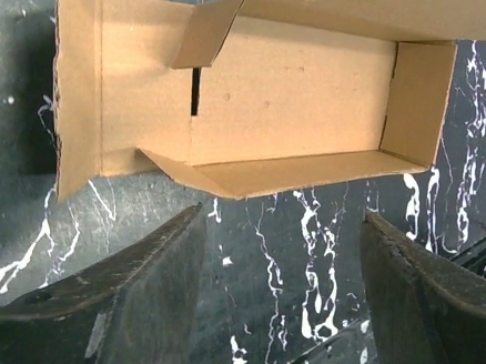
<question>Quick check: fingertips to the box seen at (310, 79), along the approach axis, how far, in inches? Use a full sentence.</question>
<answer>Counting only the direction the gripper points, the box seen at (310, 79) is ahead of the jaw tips by 6.0 inches.</answer>
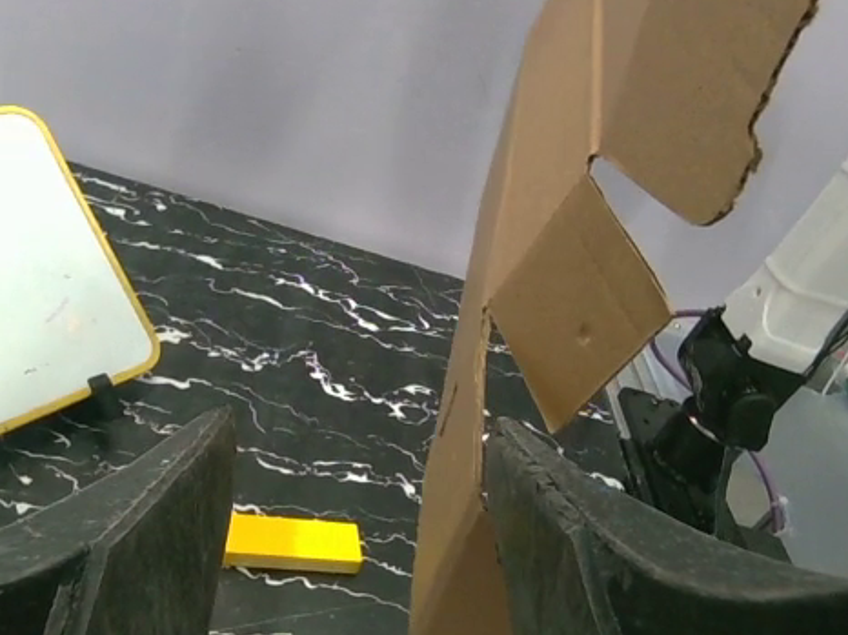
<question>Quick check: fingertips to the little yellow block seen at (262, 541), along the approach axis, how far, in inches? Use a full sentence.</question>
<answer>Counting only the direction the gripper points, the little yellow block seen at (262, 541) is ahead of the jaw tips by 4.1 inches.</answer>
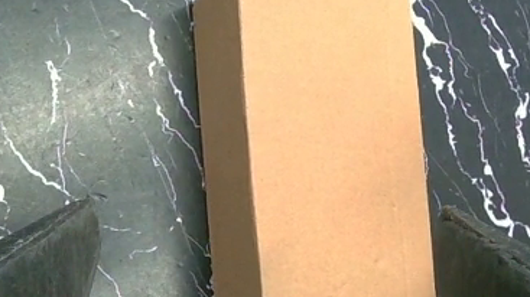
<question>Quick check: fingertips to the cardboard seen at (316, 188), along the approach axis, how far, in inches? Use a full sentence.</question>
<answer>Counting only the direction the gripper points, the cardboard seen at (316, 188) is ahead of the jaw tips by 2.5 inches.</answer>
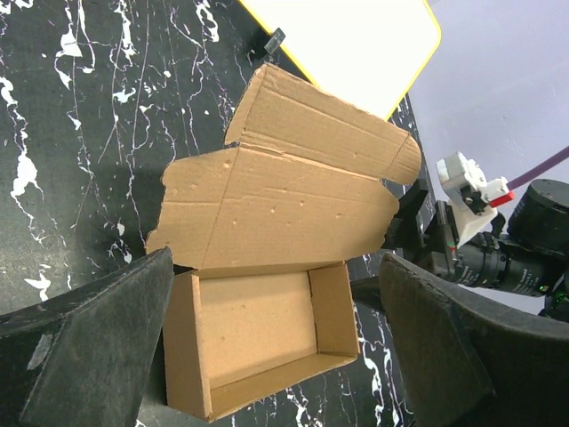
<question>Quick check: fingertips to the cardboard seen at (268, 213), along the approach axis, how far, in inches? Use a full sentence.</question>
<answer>Counting only the direction the gripper points, the cardboard seen at (268, 213) is ahead of the jaw tips by 3.4 inches.</answer>
